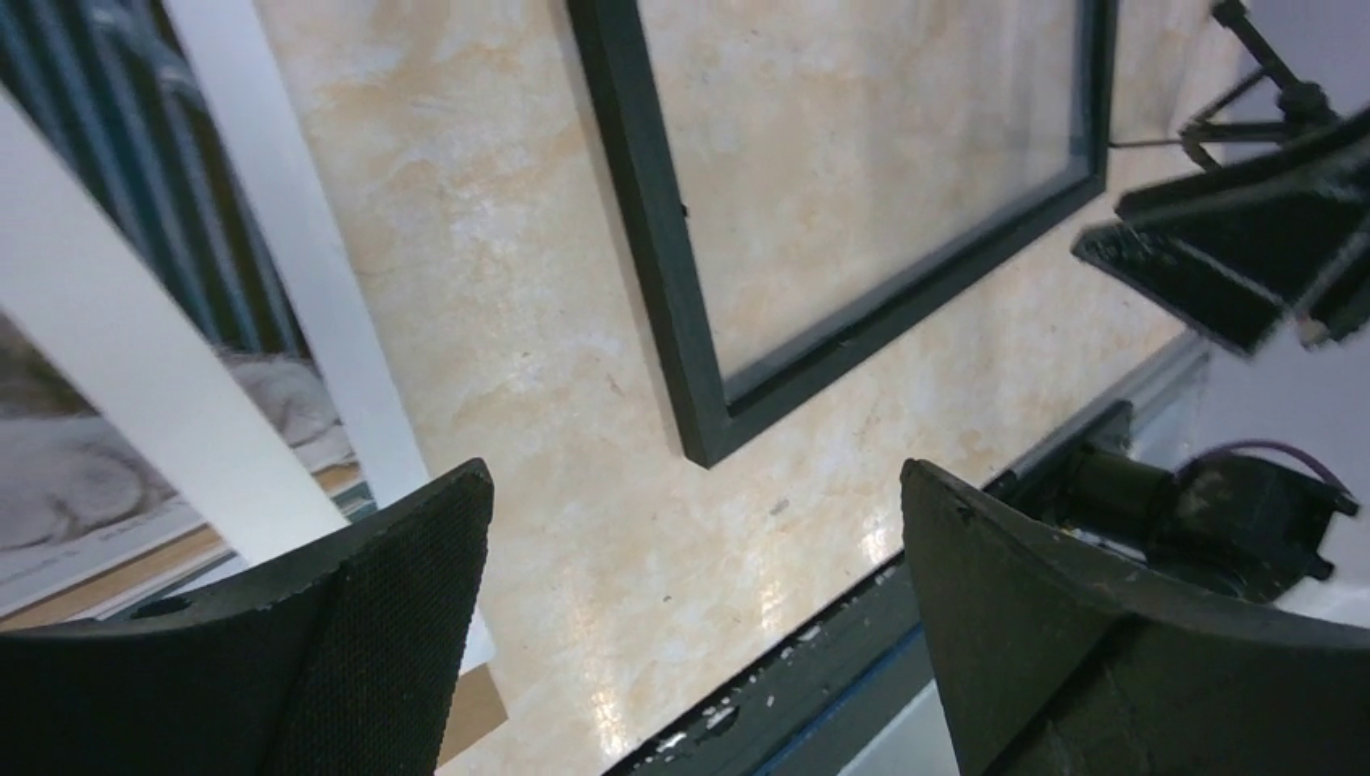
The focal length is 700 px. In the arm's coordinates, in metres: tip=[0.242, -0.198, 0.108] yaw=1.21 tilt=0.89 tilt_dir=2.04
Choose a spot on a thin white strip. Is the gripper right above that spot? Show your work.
Thin white strip: pixel (88, 303)
Going straight down, the gripper lands at: (500, 389)
Gap right in the image ≈ -0.095 m
Gap up in the image ≈ 0.036 m
Image right, in the arm's axes = (cos(yaw), sin(yaw)) = (cos(1.21), sin(1.21)) = (0.353, 0.936)
Image up, in the arm's axes = (-sin(yaw), cos(yaw)) = (-0.936, 0.353)
Move = gap right × image right + gap up × image up = -0.095 × (0.353, 0.936) + 0.036 × (-0.936, 0.353) = (-0.067, -0.076) m
Target = tip + move = (0.242, -0.198) + (-0.067, -0.076) = (0.175, -0.274) m
Length of the move = √((-0.067)² + (-0.076)²) = 0.101 m
Lined up (within 0.02 m)? 0.101 ≥ 0.02, so no
